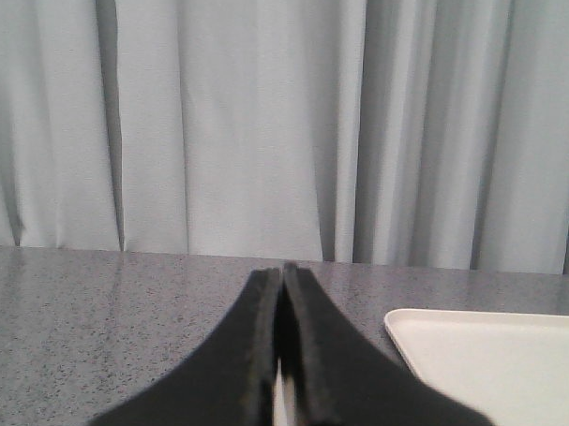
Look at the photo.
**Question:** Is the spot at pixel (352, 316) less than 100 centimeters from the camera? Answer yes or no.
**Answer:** Yes.

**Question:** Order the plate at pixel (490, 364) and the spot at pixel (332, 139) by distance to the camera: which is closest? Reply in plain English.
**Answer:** That's the plate at pixel (490, 364).

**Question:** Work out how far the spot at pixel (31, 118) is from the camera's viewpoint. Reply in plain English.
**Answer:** The spot at pixel (31, 118) sits about 60.7 centimeters away.

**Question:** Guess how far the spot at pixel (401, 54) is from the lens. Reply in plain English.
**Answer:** It's 62.5 centimeters away.

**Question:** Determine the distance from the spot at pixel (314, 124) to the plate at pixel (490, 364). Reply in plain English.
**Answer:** Somewhere around 37.6 centimeters.

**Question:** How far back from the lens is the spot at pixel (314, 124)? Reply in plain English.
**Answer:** It's about 64.0 centimeters away.

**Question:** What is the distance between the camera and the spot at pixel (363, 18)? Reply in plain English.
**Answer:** I'd say 59.9 centimeters.

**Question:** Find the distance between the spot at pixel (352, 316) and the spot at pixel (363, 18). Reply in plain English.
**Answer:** About 38.5 centimeters, straight-line.

